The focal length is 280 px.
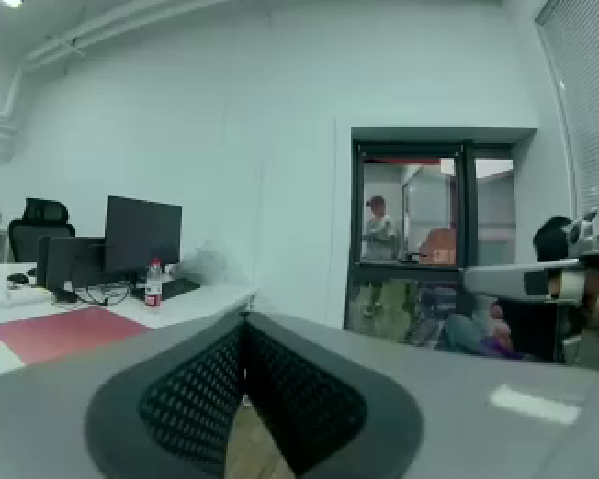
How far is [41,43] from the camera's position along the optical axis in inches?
77.43

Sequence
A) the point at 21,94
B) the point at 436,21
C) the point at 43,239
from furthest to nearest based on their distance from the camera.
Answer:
the point at 21,94 → the point at 436,21 → the point at 43,239

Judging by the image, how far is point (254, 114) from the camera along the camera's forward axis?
1766mm

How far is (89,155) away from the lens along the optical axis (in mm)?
2089

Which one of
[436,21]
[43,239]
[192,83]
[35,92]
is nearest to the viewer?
[43,239]

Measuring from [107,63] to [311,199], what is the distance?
265.9cm

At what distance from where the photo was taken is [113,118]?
203.2 cm

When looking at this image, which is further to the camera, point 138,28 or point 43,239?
point 138,28

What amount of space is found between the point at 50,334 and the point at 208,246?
3.603 feet

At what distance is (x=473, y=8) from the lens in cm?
145.1

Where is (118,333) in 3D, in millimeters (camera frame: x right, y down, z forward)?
(-571, 337, 791)

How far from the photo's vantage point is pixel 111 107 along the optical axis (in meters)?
2.04

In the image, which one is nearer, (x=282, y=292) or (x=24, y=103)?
(x=282, y=292)

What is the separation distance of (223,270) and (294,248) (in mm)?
478

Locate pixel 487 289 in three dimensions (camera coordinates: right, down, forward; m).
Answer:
(0.170, 0.050, 0.241)

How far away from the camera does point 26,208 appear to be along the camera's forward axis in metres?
1.22

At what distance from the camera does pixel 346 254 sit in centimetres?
163.8

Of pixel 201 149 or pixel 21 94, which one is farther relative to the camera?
pixel 21 94

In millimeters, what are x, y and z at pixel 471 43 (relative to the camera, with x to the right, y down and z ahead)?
(1235, -1229, 1474)

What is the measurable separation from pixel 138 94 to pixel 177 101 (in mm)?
501

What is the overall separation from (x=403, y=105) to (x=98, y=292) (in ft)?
6.53

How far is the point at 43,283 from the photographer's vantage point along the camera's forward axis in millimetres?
861

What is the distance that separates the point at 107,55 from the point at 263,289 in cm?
293.0
